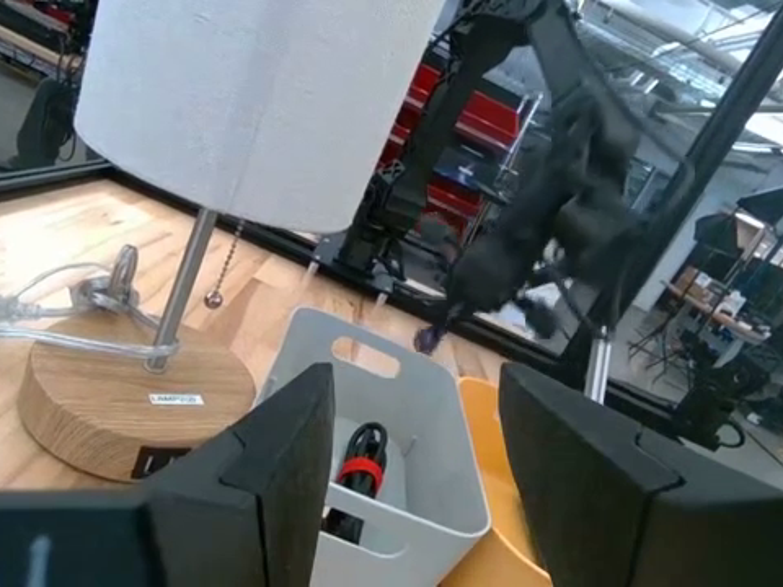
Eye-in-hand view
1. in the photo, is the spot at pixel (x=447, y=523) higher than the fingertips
no
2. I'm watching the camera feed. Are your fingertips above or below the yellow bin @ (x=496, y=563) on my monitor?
above
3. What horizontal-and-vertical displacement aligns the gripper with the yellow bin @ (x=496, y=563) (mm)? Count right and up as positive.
(+54, -167)
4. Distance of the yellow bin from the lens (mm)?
273
